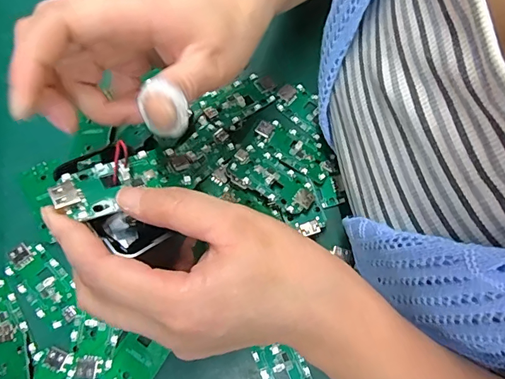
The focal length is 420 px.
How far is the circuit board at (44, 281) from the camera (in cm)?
28.7
